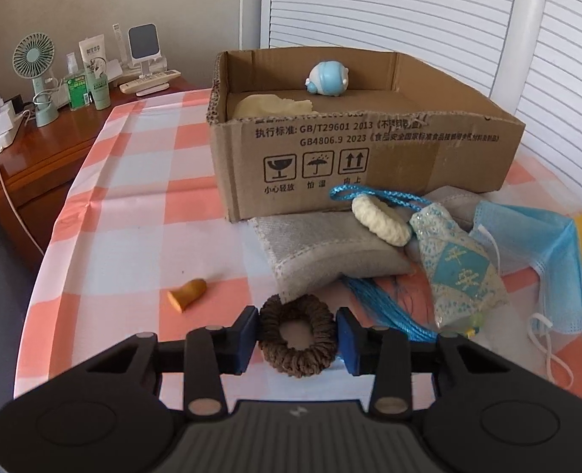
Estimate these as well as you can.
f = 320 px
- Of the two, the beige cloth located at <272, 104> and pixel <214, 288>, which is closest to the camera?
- Pixel <214, 288>
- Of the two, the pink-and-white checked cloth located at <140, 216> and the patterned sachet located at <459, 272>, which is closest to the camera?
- The patterned sachet
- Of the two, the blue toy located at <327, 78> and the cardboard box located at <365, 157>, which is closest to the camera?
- The cardboard box
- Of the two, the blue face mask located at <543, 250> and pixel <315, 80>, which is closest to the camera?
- The blue face mask located at <543, 250>
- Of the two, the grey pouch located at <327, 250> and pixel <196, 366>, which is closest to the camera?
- Pixel <196, 366>
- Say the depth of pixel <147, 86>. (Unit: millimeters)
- Approx. 554 mm
